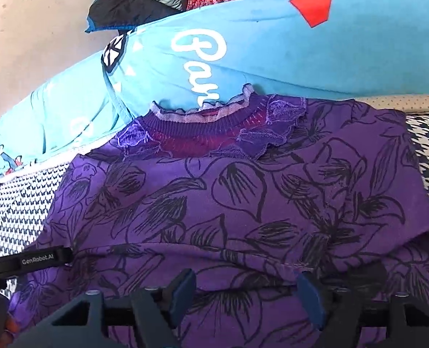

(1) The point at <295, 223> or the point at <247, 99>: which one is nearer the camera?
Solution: the point at <295, 223>
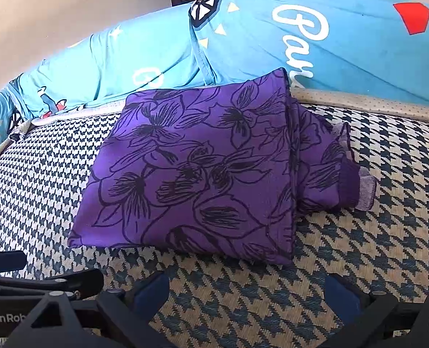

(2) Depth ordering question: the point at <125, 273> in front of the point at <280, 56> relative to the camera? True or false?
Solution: true
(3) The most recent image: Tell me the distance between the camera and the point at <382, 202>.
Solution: 21.6 cm
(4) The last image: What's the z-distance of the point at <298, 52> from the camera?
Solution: 36.9 cm
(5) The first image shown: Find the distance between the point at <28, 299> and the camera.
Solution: 24.3 cm
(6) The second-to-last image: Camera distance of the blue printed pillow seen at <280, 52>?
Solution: 34.2 cm
